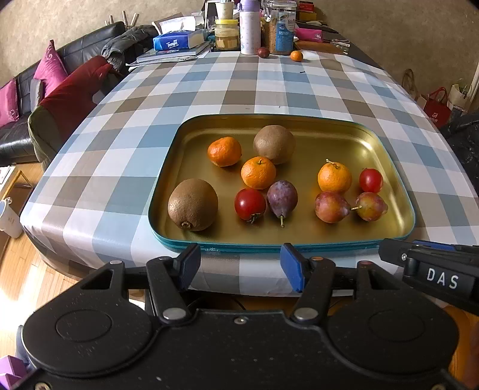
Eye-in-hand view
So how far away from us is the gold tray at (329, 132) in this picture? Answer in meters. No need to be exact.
Estimated at 0.34 meters.

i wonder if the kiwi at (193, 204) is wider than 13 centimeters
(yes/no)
No

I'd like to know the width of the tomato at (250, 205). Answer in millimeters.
Around 35 millimeters across.

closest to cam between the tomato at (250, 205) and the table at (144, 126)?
The tomato is closer to the camera.

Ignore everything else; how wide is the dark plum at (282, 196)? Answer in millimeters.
Roughly 35 millimeters.

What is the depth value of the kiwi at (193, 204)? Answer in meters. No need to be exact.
The depth is 0.22 meters.

